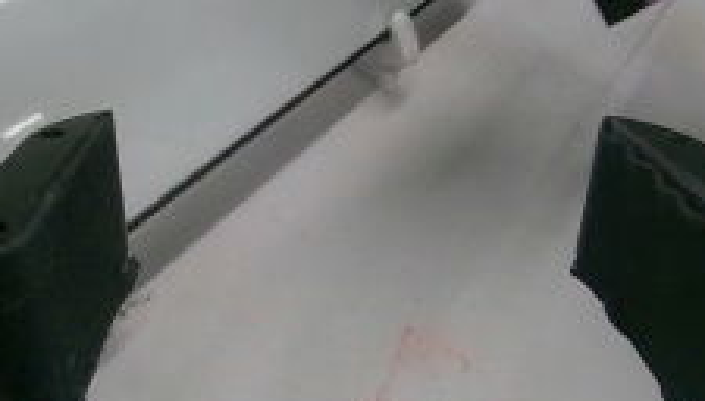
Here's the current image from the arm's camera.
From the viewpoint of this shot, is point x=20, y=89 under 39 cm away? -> Yes.
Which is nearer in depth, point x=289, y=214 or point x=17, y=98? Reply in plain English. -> Should be point x=17, y=98.
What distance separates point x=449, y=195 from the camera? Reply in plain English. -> Close to 28.1 cm.
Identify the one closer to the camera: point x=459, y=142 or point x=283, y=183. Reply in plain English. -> Point x=283, y=183 is closest.
